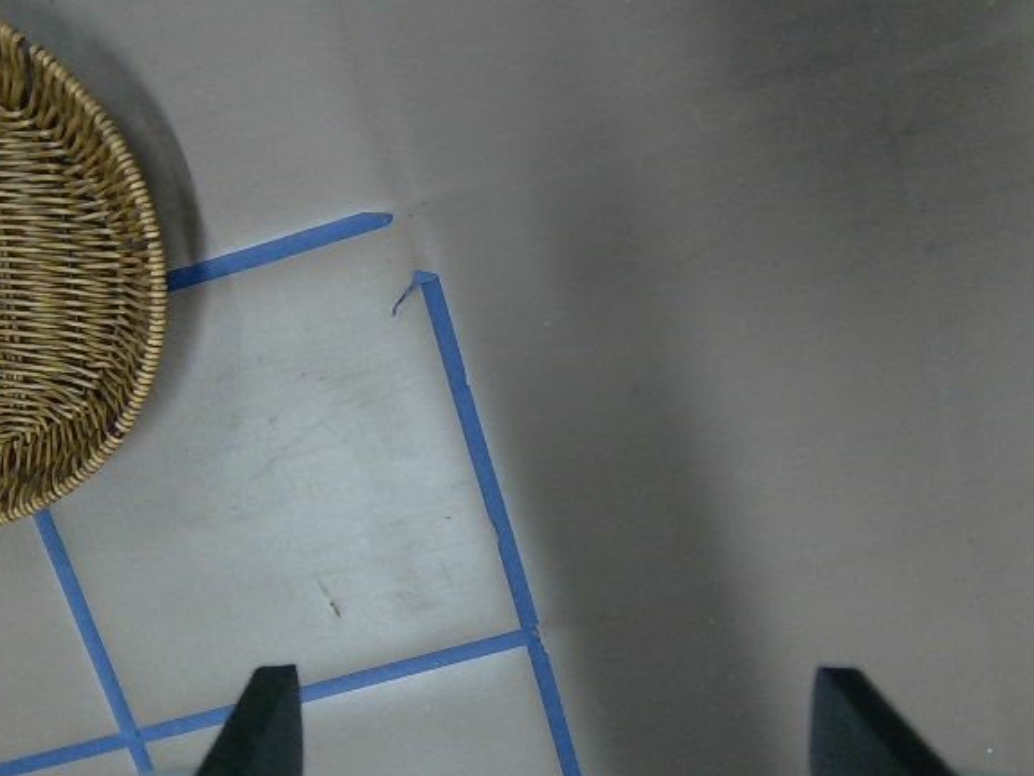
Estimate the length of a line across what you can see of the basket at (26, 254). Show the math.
Real size ≈ 21.5 cm
Opposite edges: (27, 42), (27, 514)
Size in pixels = 514 − 42 = 472 px
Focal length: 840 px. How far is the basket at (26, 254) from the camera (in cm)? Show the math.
Distance from the camera = focal length × real size / size in pixels = 840 × 21.5 / 472 = 38.3 cm
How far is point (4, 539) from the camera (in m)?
0.442
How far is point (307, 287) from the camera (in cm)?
41.5
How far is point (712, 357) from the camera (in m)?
0.420
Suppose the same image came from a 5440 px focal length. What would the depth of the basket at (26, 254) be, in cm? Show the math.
Distance from the camera = focal length × real size / size in pixels = 5440 × 21.5 / 472 = 247.8 cm
